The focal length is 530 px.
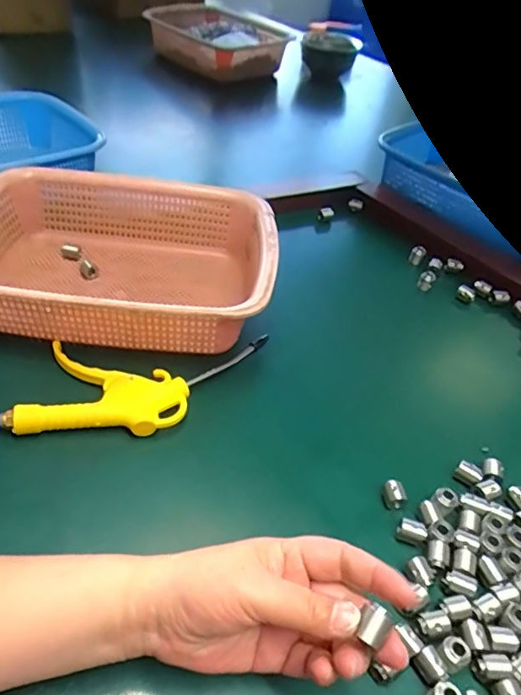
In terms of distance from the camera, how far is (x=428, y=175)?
75.2 cm

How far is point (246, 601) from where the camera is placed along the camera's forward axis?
245 mm

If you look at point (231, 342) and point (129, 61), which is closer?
point (231, 342)

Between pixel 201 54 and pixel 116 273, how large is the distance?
61.6 cm

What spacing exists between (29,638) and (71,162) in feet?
1.697

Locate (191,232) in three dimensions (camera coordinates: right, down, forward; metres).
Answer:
(-0.077, -0.128, 0.590)

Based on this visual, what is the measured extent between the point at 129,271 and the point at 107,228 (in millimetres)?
67

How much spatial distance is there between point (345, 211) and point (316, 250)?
10.7cm

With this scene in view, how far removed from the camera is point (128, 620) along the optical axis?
10.10 inches

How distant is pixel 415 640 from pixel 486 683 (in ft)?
0.150

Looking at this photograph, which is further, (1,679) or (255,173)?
(255,173)

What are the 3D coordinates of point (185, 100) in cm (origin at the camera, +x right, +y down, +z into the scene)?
(-14.4, -46.9, 102.4)

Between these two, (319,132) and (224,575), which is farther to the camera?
(319,132)

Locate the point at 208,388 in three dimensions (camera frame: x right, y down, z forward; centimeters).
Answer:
(-4.5, 3.6, 45.2)

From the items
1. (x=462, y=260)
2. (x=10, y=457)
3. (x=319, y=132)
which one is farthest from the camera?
(x=319, y=132)

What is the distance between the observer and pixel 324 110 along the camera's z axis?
117.5cm

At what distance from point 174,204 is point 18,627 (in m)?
0.439

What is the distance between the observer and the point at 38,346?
1.520 ft

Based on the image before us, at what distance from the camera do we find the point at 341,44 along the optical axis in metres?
1.071

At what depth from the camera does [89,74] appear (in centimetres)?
100.3

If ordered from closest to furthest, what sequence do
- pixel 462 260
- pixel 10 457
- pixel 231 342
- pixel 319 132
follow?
pixel 10 457 < pixel 231 342 < pixel 462 260 < pixel 319 132

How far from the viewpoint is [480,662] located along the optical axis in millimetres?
312

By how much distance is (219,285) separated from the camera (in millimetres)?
558
